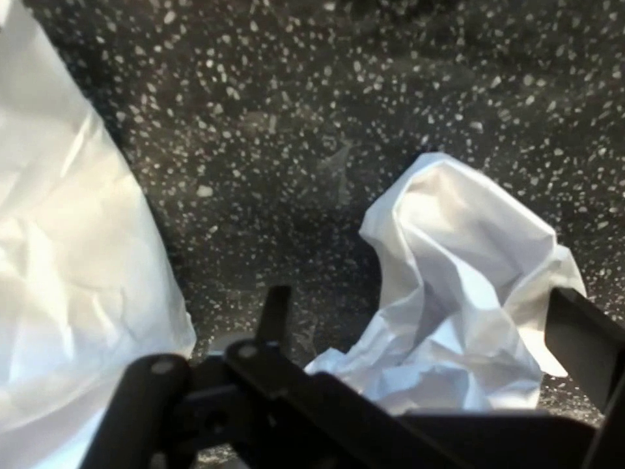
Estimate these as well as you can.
Operator: What's farther from the viewpoint: the spot at pixel (164, 215) or the spot at pixel (11, 358)?
Robot: the spot at pixel (164, 215)
Operator: Distance, the spot at pixel (443, 408) to the spot at pixel (247, 433)?
Robot: 5.5 cm
Operator: Who is nearer to the camera, the spot at pixel (247, 433) or the spot at pixel (553, 342)?
Robot: the spot at pixel (247, 433)
Operator: Say the depth of the spot at pixel (38, 419).
Robot: 14.1 cm
Operator: Depth to the spot at pixel (220, 79), please.
Robot: 13.5 cm
Operator: Depth estimate for the spot at pixel (443, 408), please.
Robot: 13.2 cm
